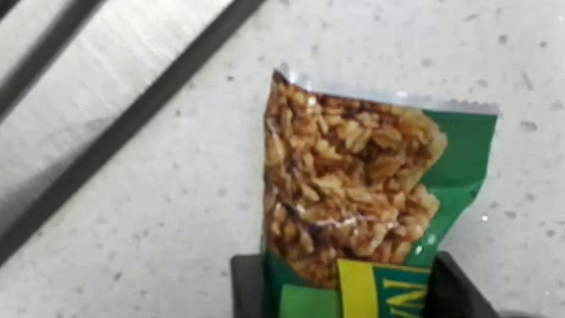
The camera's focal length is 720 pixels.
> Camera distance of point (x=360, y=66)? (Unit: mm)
I'd say 204 mm.
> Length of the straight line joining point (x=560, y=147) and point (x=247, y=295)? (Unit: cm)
It's about 10.6 cm.
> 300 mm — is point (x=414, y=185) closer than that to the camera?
yes
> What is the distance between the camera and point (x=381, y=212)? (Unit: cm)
15.2 cm.
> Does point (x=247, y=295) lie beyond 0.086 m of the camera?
yes
